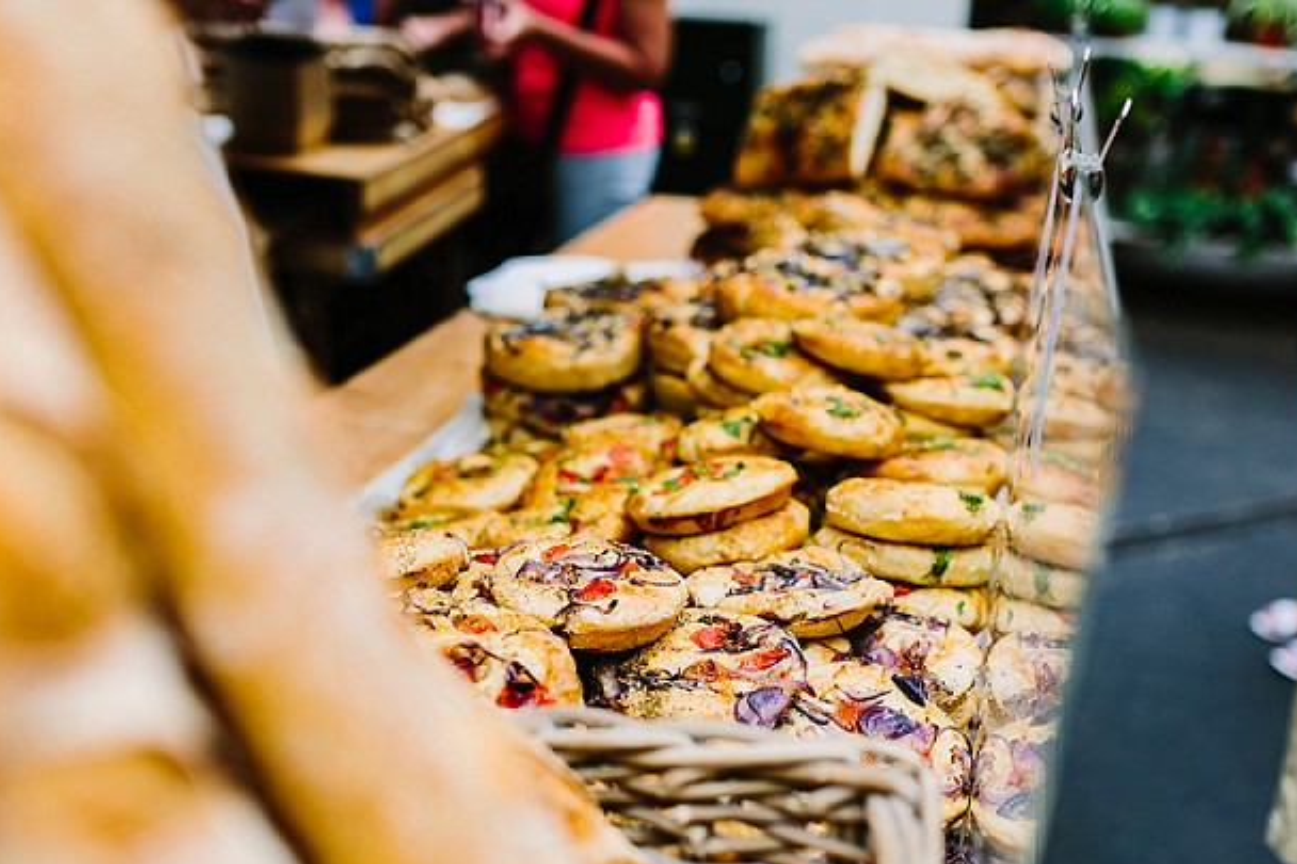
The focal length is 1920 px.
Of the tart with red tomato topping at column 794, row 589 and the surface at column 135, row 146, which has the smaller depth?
surface at column 135, row 146

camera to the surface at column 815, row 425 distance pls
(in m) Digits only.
1.44

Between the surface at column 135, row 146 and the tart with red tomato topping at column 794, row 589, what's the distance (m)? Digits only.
0.69

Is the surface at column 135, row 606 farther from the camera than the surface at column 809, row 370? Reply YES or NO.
NO

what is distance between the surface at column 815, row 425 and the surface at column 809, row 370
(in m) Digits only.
0.16

